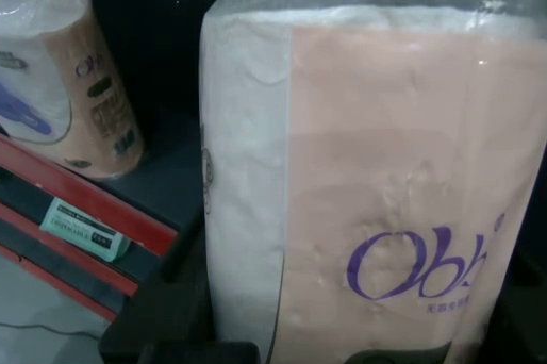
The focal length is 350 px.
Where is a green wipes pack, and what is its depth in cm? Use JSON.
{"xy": [68, 222], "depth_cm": 71.3}
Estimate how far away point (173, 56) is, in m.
0.419
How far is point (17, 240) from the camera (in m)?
1.068
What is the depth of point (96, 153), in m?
0.350
